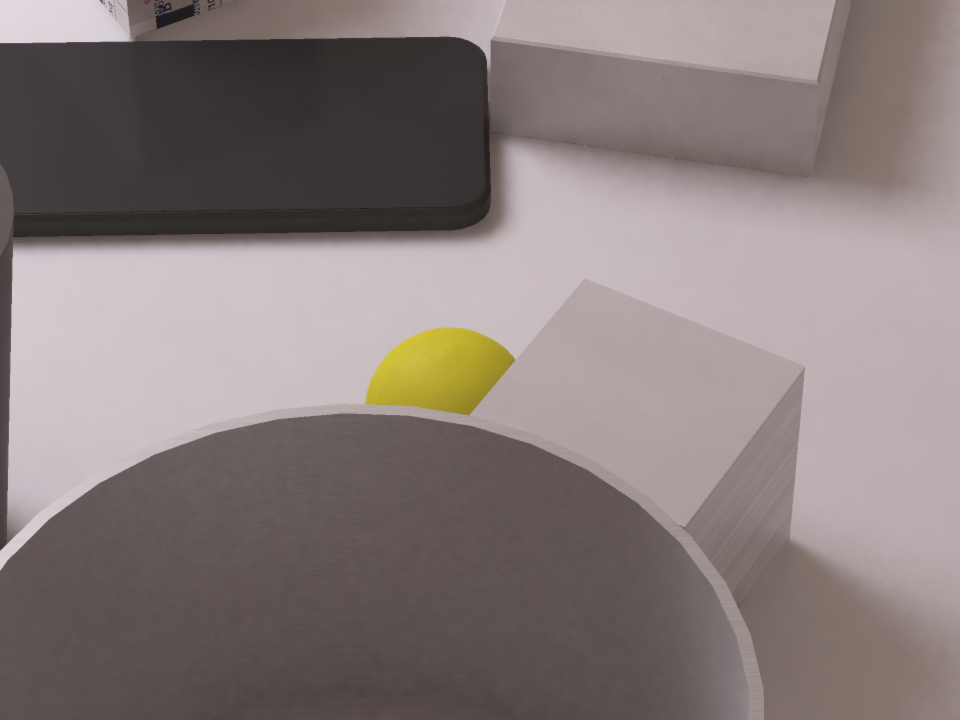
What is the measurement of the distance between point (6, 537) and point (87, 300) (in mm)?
93

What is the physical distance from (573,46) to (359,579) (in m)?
0.210

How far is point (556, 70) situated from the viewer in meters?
0.920

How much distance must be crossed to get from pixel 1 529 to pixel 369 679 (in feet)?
0.328

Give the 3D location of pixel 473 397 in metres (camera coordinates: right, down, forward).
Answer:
(-0.002, 0.009, 0.812)

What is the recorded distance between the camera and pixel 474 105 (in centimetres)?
93.8

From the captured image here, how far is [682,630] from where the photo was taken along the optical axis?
715 mm

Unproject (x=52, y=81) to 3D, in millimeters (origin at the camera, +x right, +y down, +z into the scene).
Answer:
(-122, -80, 946)

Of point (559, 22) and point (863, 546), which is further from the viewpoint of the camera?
point (559, 22)

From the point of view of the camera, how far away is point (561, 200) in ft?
3.023

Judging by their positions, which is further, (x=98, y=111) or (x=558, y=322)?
(x=98, y=111)

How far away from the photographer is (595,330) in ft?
2.615

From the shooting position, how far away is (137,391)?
2.849 feet

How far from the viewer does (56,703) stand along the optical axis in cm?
73.9

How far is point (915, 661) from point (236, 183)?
0.787ft

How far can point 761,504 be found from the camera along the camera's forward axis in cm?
79.8

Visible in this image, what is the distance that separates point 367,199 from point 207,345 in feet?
0.212

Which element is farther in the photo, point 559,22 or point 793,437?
point 559,22

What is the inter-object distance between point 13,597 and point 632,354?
0.169m

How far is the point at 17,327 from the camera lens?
2.907 feet

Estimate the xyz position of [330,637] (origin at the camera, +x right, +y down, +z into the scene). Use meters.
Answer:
(-0.035, 0.065, 0.778)
